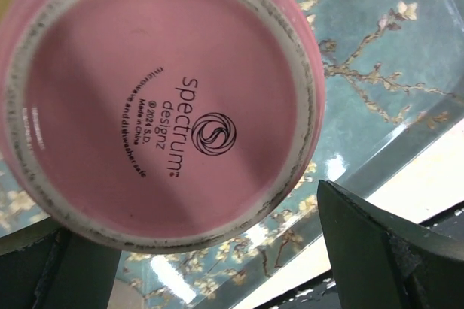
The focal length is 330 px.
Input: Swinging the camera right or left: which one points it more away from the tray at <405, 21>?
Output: left
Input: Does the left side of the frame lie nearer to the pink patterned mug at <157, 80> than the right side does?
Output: yes
